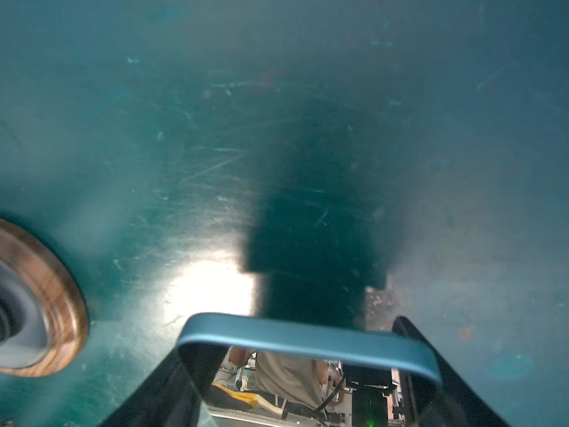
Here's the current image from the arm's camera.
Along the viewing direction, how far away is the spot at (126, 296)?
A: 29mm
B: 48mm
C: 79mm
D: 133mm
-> D
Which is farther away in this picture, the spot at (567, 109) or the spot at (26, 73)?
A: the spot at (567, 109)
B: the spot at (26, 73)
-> B
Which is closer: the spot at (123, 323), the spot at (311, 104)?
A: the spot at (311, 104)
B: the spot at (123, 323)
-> A
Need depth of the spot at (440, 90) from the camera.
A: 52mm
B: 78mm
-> B
